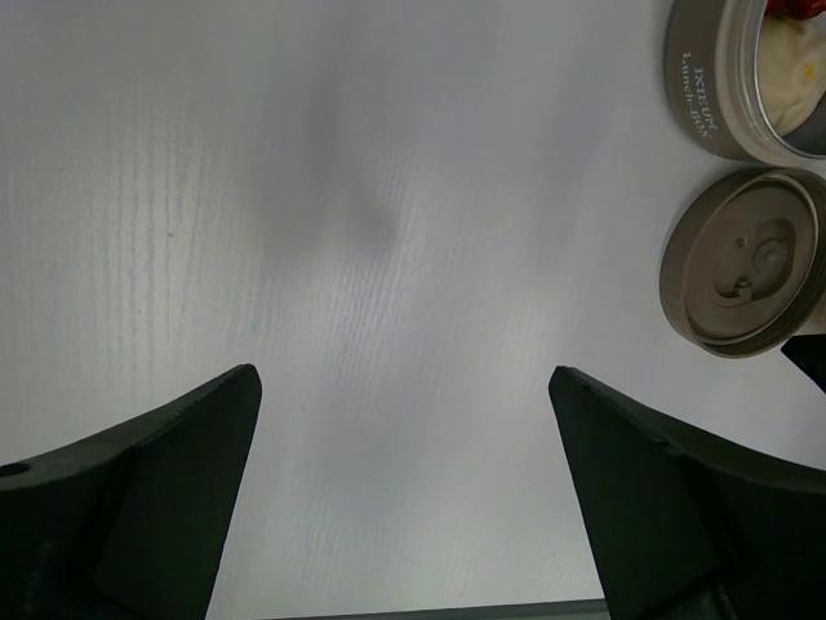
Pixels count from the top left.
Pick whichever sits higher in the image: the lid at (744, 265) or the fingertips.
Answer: The lid at (744, 265).
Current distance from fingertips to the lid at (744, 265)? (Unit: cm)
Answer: 26.6 cm.
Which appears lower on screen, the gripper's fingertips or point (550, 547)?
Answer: Point (550, 547).
